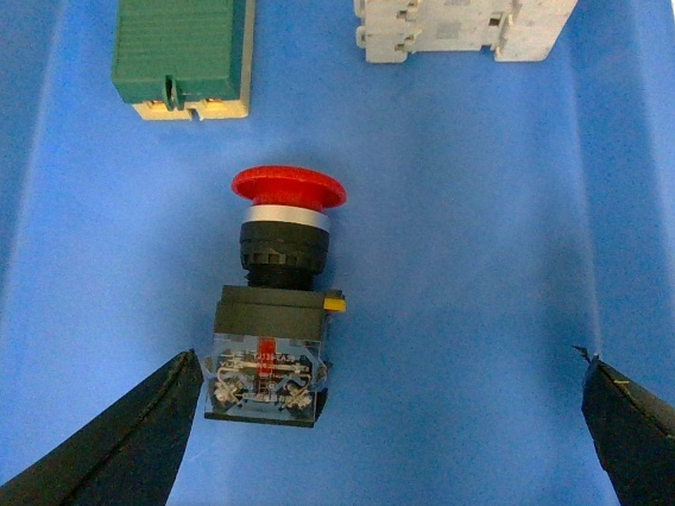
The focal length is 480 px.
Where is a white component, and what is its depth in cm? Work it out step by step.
Position in the image: (467, 13)
Edge pixels: (355, 14), (569, 14)
Apparent size = 569 - 355 = 214 px
True size: about 7.6 cm
Depth = focal length * true size / apparent size = 480 * 7.6 / 214 = 17.0 cm
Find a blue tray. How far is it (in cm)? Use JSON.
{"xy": [497, 263], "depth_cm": 17.4}
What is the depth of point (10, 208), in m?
0.18
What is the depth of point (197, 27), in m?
0.17
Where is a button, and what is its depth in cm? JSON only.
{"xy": [273, 303], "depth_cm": 14.1}
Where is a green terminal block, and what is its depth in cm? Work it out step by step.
Position in the image: (184, 36)
Edge pixels: (114, 42), (252, 42)
Apparent size = 252 - 114 = 138 px
True size: about 5.0 cm
Depth = focal length * true size / apparent size = 480 * 5.0 / 138 = 17.4 cm
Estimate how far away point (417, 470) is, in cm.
15.7
